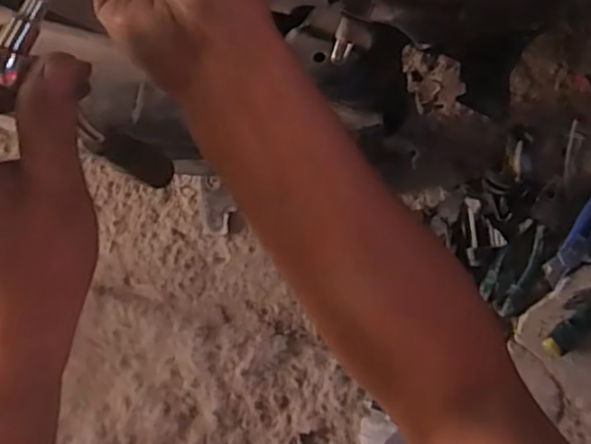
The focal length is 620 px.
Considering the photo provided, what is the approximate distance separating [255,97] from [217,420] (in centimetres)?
61.7

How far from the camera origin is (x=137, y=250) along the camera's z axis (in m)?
0.912

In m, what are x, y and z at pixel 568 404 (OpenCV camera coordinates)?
(0.322, 0.212, 0.727)

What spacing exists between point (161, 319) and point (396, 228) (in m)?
0.604

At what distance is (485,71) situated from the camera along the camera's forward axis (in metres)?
0.573

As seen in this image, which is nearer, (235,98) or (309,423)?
(235,98)

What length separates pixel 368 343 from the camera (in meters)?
0.332

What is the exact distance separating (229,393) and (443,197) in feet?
1.206

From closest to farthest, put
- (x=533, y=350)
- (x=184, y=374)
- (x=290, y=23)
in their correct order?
(x=290, y=23), (x=533, y=350), (x=184, y=374)

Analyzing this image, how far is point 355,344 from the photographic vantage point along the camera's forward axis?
33.4 centimetres

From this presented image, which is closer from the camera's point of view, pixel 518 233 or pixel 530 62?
pixel 518 233

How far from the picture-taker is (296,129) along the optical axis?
0.935 ft

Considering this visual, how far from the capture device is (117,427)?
84.2cm

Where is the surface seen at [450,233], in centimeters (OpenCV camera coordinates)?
(20.7, 1.4, 81.3)

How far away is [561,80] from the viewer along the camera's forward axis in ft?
2.804

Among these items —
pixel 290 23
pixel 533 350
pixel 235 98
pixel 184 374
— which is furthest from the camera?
pixel 184 374

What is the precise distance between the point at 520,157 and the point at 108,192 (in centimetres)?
58.4

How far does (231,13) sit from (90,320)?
0.704 meters

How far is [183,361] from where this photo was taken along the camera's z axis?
84.7 cm

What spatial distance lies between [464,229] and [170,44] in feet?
2.005

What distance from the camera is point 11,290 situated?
0.279m

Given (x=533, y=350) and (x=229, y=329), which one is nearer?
(x=533, y=350)

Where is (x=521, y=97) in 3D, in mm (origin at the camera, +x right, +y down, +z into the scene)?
(329, -180, 856)
